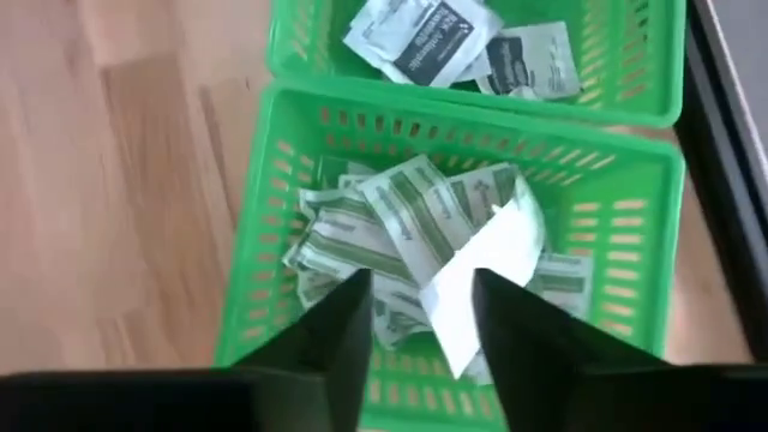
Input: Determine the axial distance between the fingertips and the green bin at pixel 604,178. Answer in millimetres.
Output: 65
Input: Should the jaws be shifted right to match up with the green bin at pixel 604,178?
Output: Yep
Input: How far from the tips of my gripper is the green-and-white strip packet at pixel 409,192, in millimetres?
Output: 55
